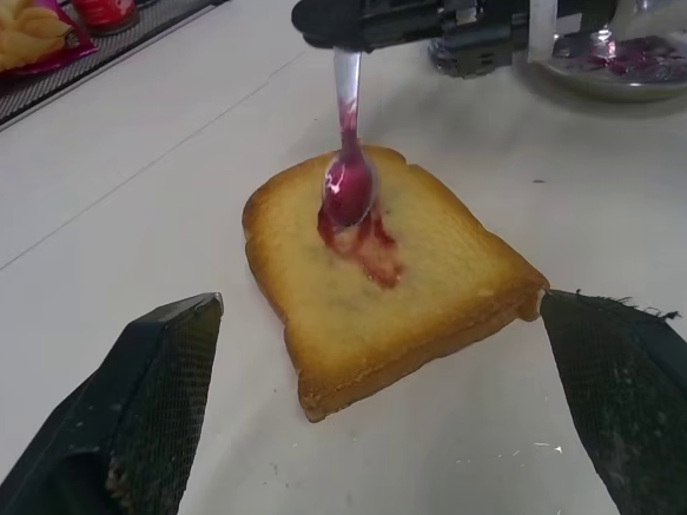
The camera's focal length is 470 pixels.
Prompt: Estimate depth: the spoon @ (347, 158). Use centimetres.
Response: 21.7 cm

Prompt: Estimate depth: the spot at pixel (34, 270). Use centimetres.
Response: 25.7 cm

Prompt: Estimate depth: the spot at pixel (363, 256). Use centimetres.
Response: 20.8 cm

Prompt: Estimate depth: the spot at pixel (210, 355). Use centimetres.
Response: 9.7 cm

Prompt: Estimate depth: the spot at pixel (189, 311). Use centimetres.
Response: 8.6 cm

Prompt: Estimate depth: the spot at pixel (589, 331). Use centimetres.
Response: 8.4 cm

